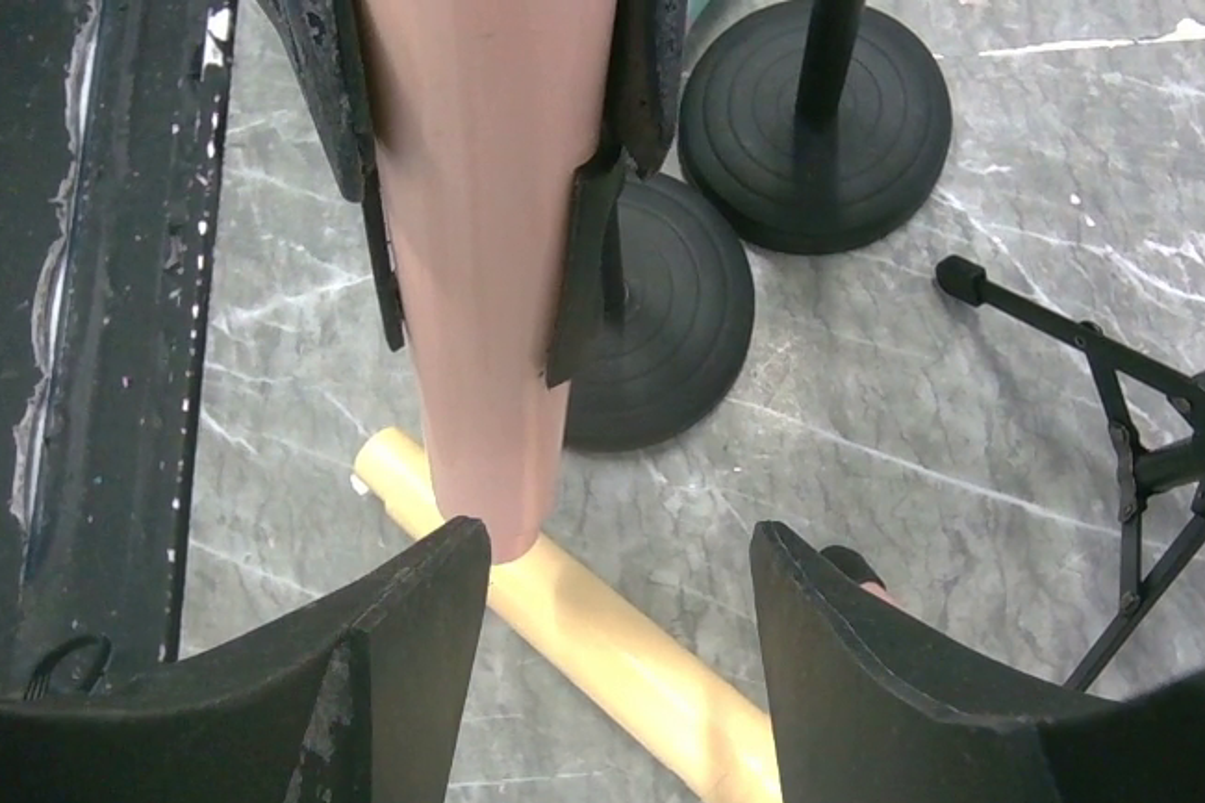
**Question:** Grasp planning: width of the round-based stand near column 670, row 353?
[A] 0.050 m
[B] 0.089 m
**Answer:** A

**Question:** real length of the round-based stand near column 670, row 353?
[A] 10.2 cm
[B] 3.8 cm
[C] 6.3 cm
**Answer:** A

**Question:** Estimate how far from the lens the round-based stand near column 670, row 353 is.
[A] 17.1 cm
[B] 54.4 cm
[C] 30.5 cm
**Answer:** C

